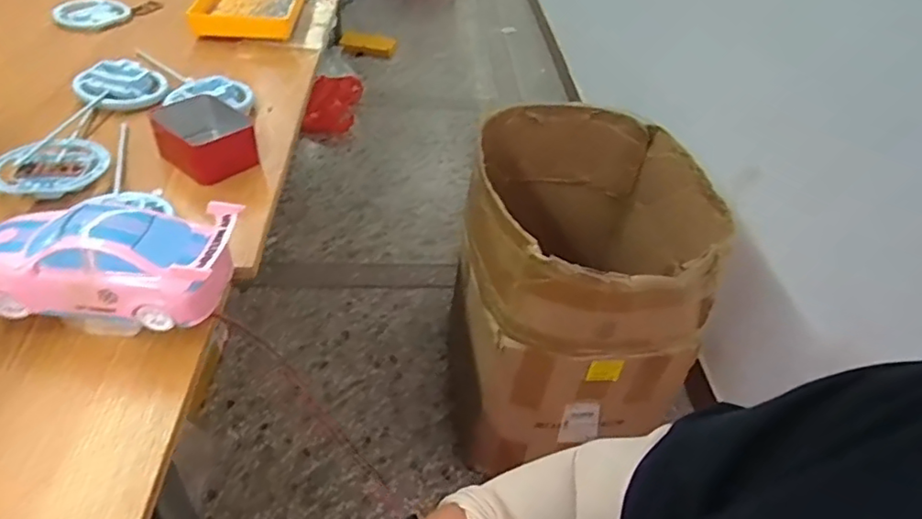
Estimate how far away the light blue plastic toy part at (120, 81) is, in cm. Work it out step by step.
Endpoints: (71, 85), (169, 85)
Real size ≈ 12.1 cm
Apparent size = 169 - 71 = 98 px
Focal length ≈ 600 px
Distance from the camera = focal length · real size / apparent size = 600 · 12.1 / 98 = 74.1 cm
